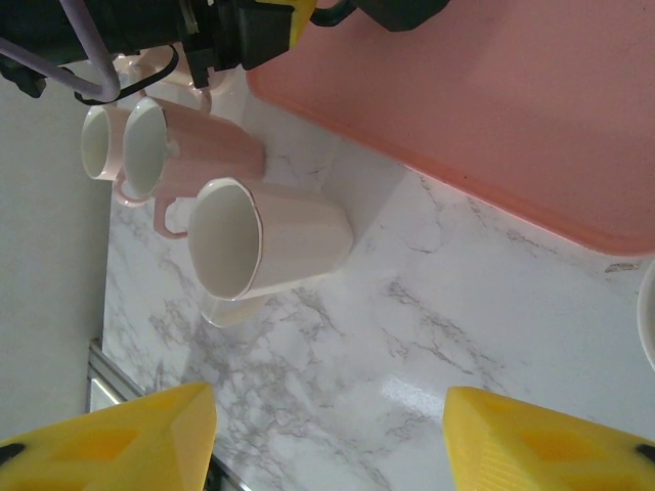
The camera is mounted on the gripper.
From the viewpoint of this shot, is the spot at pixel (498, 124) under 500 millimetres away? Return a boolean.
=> True
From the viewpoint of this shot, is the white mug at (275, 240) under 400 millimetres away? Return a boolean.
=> True
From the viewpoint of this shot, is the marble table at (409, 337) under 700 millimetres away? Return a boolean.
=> True
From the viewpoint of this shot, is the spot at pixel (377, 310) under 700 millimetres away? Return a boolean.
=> True
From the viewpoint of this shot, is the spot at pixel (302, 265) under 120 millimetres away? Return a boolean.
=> False
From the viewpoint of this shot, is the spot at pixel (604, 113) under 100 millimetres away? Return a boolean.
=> False
